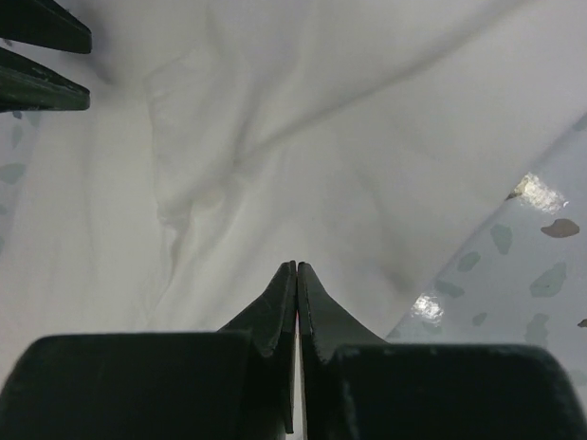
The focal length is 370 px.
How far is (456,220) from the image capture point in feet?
0.555

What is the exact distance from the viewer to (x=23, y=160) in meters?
0.227

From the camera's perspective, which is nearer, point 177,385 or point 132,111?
point 177,385

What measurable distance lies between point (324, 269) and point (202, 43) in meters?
0.125

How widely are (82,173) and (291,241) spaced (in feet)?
0.427

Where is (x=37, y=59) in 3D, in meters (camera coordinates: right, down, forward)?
(-0.139, -0.087, 0.204)

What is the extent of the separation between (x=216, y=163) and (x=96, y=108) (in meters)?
0.077

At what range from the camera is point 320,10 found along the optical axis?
16.0cm

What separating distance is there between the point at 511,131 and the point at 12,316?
0.335 m

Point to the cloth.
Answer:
(302, 136)

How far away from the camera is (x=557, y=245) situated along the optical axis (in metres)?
0.161

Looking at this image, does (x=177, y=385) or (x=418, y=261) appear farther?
(x=418, y=261)

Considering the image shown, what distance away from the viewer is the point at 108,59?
7.59 inches

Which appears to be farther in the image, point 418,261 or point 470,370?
point 418,261

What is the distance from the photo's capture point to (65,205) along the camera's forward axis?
227 millimetres

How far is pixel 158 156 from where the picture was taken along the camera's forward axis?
0.196 m

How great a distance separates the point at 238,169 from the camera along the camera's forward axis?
18.9 cm

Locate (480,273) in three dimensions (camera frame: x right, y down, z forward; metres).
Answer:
(0.088, 0.025, 0.173)
